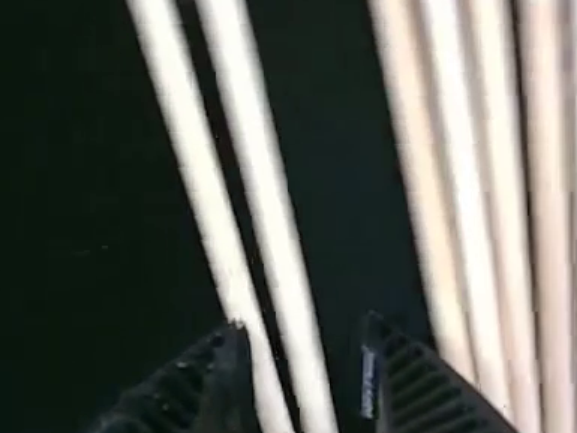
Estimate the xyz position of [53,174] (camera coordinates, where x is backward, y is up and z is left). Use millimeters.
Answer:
(-126, 8, 43)

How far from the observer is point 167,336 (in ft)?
0.433

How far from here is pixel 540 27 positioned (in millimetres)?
125

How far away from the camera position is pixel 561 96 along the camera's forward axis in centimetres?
12.8

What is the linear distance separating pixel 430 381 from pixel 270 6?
0.072 metres

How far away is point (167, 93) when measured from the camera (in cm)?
12.6

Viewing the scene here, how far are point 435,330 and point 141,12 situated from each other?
0.269 feet

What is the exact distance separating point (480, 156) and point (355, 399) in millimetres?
54

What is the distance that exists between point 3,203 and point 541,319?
0.350 ft

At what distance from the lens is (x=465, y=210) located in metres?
0.131

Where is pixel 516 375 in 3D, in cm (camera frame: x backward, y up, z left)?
(-13.8, -3.3, -4.7)

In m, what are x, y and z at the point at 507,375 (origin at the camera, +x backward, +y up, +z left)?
(-0.138, -0.033, -0.045)

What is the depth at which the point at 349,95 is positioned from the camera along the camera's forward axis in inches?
5.02

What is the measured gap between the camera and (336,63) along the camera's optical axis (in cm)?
12.7

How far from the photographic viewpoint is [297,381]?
0.444 ft

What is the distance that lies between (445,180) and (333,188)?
0.071ft

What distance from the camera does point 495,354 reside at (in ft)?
0.447

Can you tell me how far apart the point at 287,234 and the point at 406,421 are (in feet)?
0.143
